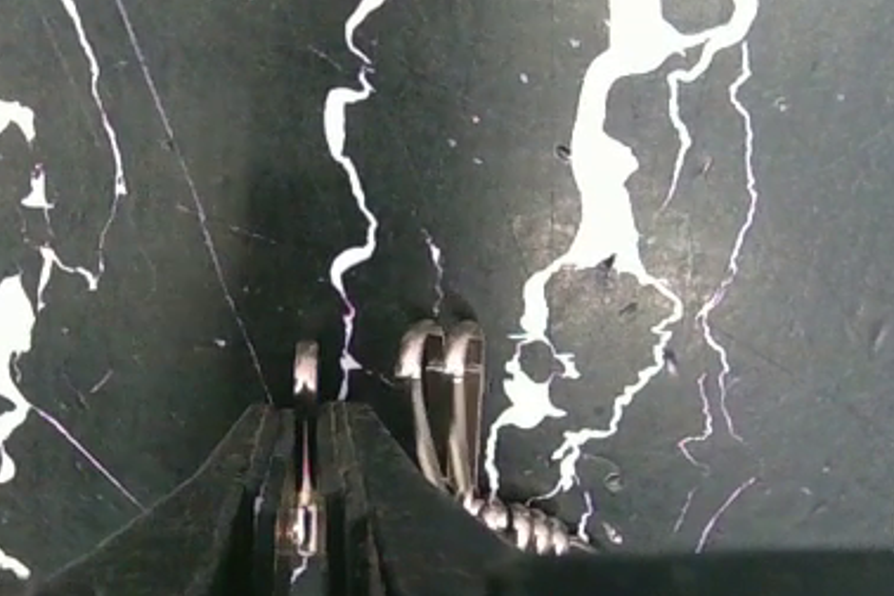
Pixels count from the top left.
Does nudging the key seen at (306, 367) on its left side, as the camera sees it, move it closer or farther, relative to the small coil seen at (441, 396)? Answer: Closer.
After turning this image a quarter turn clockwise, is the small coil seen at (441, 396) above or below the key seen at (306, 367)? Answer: Below.
